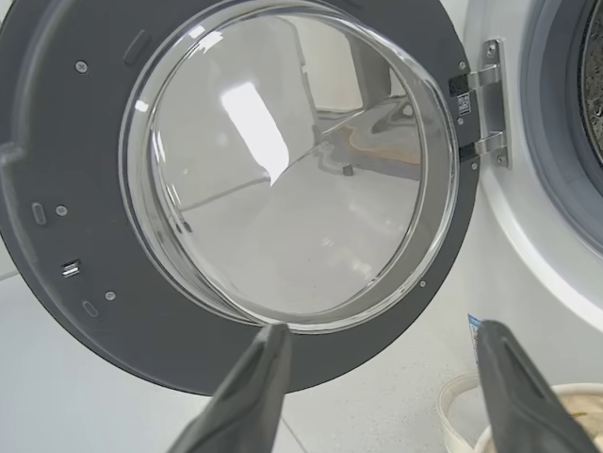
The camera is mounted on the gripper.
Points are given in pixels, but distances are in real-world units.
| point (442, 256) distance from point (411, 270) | 6.9cm |
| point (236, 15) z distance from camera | 39.2cm |
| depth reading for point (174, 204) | 40.4cm |
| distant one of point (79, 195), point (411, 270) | point (411, 270) |
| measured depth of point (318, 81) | 42.8cm |
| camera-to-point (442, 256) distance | 52.2cm |
